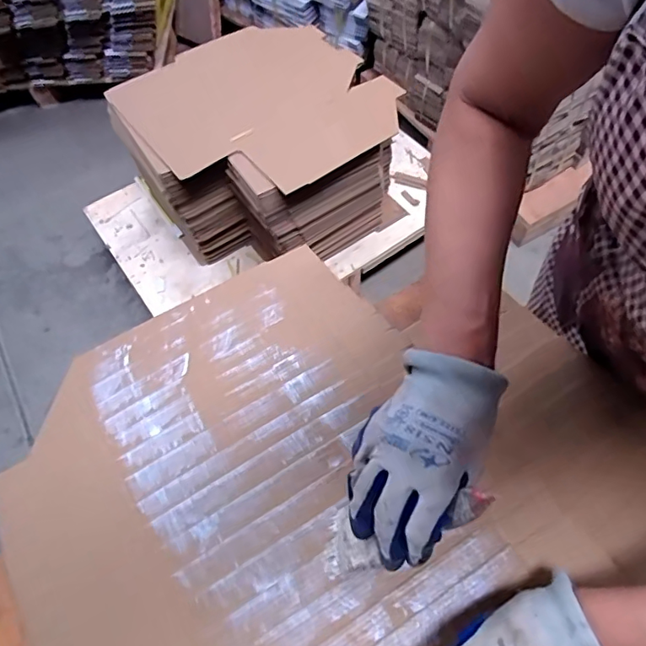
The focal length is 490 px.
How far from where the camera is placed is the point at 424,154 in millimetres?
1629

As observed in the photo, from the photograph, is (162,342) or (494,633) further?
(162,342)

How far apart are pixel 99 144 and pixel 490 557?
6.978 ft

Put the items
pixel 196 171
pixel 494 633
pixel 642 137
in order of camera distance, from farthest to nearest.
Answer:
pixel 196 171, pixel 494 633, pixel 642 137

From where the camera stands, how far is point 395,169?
5.353 ft

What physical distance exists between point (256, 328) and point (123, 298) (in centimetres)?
117.2

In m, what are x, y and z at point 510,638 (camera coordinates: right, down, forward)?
(0.122, 0.205, 0.321)

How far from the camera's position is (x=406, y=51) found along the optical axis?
1.683m

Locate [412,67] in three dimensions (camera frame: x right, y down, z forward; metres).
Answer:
(0.310, -0.879, 1.704)

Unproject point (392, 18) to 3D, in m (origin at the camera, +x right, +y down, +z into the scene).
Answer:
(0.232, -1.017, 1.649)

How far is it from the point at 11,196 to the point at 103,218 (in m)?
0.574

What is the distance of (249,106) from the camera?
122.8cm

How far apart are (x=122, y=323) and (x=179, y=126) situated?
676 millimetres

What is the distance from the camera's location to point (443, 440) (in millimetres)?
317

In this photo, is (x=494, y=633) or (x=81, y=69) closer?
(x=494, y=633)

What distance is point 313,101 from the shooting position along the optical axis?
1228 millimetres

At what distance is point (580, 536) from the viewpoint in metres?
0.415

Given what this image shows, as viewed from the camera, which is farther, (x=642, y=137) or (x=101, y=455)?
(x=101, y=455)

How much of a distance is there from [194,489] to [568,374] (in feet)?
1.293

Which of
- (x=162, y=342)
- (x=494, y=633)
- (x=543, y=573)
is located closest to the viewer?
(x=494, y=633)

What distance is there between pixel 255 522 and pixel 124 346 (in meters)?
0.273

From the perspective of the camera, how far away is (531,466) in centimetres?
45.0

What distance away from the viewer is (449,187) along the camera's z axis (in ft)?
1.229
